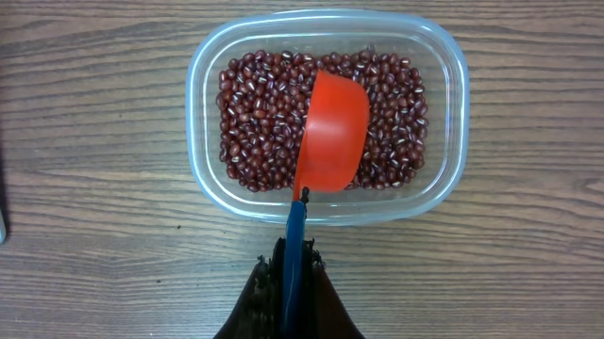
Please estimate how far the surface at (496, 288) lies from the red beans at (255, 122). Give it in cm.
24.2
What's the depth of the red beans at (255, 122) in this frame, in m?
0.202
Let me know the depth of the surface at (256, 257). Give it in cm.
25.5
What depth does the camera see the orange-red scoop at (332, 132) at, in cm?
14.2
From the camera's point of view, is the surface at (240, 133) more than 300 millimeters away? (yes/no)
no
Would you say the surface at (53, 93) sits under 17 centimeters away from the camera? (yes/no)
no
